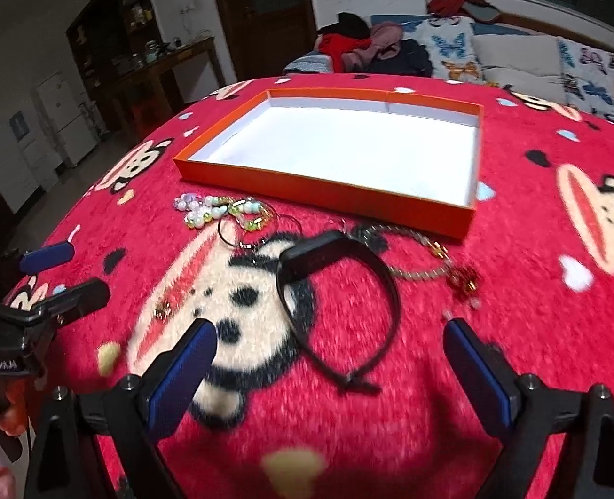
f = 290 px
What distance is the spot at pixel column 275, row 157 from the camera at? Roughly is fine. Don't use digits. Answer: Twenty-nine centimetres.
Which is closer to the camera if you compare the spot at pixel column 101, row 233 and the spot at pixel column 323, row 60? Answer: The spot at pixel column 101, row 233.
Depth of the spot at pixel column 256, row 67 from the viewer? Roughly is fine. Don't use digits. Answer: Two hundred twenty-two centimetres.
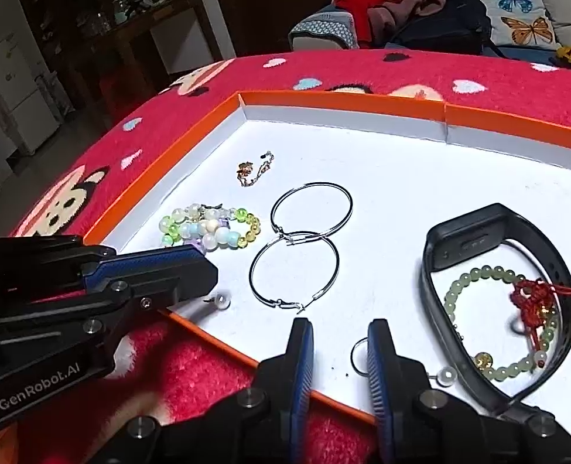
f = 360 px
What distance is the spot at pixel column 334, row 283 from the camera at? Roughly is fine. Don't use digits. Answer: Seventeen centimetres.
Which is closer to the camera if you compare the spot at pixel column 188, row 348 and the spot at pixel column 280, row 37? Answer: The spot at pixel column 188, row 348.
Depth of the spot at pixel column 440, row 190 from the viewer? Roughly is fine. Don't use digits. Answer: Nineteen centimetres.
